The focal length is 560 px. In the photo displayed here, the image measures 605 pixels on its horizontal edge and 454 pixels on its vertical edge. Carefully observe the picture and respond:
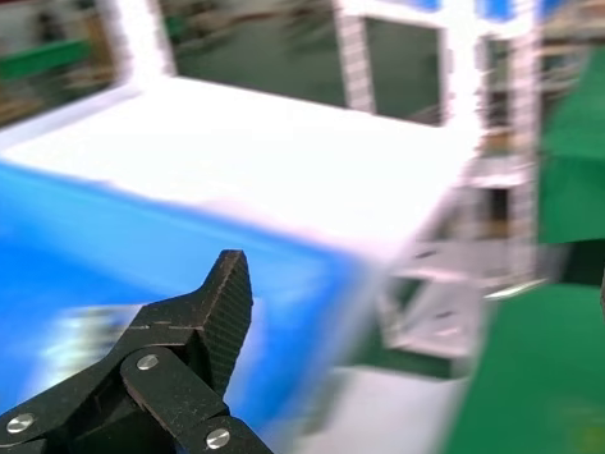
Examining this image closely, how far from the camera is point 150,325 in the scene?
12.6 cm

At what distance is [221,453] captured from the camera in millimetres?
86

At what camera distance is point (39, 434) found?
9.6 centimetres

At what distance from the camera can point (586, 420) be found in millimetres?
531

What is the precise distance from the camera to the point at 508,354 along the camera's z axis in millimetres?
631

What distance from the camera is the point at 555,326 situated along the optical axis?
648 millimetres

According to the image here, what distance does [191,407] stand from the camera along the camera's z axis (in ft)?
0.320

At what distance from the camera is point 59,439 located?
0.098 m

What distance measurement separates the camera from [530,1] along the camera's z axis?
1.070 m
